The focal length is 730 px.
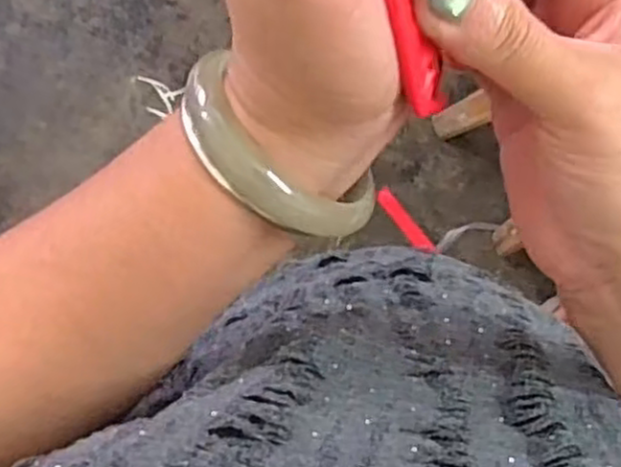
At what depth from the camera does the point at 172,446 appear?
19.2 centimetres

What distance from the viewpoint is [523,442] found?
0.707 feet

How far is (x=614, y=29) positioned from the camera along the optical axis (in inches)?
7.88

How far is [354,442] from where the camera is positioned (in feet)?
0.69

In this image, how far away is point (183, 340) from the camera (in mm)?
277

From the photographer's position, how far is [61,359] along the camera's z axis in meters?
0.25

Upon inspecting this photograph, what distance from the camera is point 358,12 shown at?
0.578 feet

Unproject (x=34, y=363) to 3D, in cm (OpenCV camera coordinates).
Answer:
(-8.4, 4.2, 25.0)

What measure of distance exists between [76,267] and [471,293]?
18.5cm

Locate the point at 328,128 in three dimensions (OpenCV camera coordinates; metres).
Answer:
(0.006, -0.029, 0.205)

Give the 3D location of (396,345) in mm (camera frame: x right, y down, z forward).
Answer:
(35, 44, 285)

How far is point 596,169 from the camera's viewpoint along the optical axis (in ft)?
0.63

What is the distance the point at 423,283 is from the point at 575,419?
13.5 cm

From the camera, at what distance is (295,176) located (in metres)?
0.22
